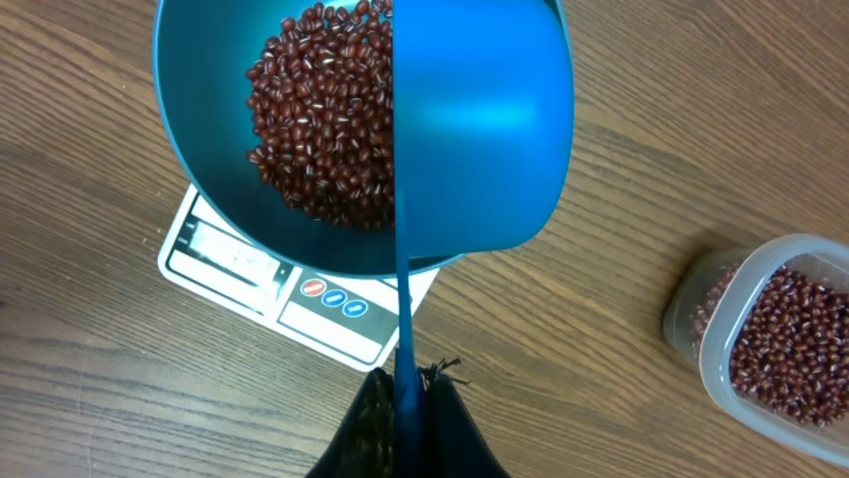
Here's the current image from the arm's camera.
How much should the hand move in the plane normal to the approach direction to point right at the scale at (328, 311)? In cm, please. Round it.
left 6 centimetres, down 8 centimetres
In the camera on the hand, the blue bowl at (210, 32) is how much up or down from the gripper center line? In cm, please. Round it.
up 8 centimetres
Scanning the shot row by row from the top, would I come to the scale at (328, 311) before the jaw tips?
yes
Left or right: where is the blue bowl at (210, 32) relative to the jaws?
left
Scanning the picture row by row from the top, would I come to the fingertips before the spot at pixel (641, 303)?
no
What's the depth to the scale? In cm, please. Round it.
around 27 centimetres
